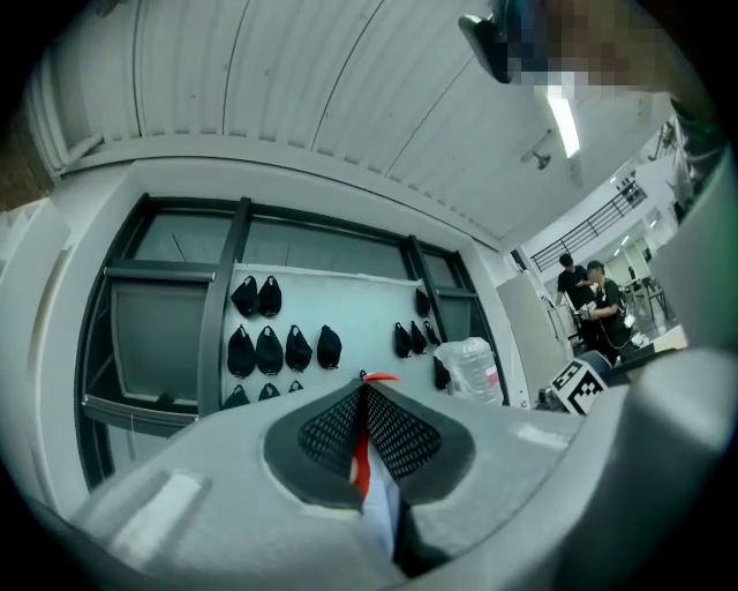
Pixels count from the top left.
Query: Can you tell how much farther the camera is from the spot at pixel (x=473, y=315) than from the spot at pixel (x=382, y=185)? Give it in m. Just the number.
Result: 0.53
Query: Can you tell how much farther the camera is from the spot at pixel (x=429, y=326) than from the spot at pixel (x=313, y=343)? Give it in m. Just the number.
Result: 0.48
Query: Can you tell how much farther the camera is from the spot at pixel (x=524, y=255) than from the spot at pixel (x=484, y=218)? Give it in m. Just the number.
Result: 3.18
Query: Quick one: depth of the spot at pixel (x=251, y=247)? Give it in m. Just the number.
Result: 1.22
Query: Please determine how far apart the spot at pixel (x=382, y=185) and the spot at pixel (x=524, y=255) are. Give it in m. Just the number.
Result: 7.38
